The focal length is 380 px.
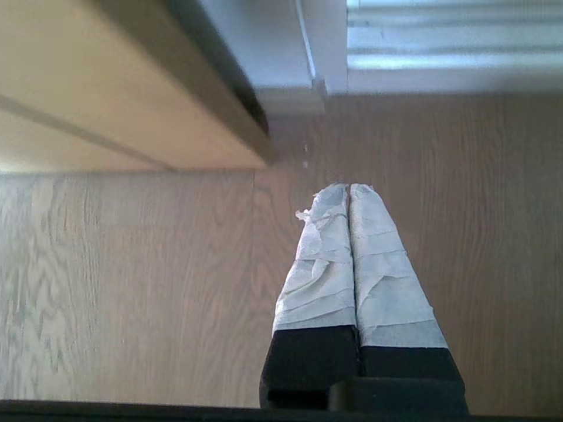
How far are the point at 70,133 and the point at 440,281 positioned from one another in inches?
20.81

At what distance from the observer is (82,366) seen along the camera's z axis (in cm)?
66.9

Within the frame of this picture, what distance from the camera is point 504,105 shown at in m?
0.574

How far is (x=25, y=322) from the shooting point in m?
0.694

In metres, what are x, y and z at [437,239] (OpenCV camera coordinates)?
(0.243, 0.044, 0.576)

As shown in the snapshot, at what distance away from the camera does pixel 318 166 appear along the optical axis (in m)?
0.617

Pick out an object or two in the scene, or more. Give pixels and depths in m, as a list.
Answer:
- wood floor (107,282): 0.669 m

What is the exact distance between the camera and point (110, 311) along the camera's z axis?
0.665 metres

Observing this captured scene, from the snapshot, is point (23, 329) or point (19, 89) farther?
point (23, 329)

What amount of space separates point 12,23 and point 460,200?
56.1 cm

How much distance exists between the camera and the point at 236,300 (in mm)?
626

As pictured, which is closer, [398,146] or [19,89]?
[19,89]

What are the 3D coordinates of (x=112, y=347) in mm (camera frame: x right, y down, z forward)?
(-283, 231, 660)

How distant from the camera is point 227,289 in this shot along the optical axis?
2.067 feet

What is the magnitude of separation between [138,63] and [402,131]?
0.450 meters

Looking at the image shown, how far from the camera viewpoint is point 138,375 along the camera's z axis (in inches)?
25.54

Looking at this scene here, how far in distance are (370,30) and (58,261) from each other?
2.098ft

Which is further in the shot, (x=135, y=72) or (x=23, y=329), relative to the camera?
(x=23, y=329)
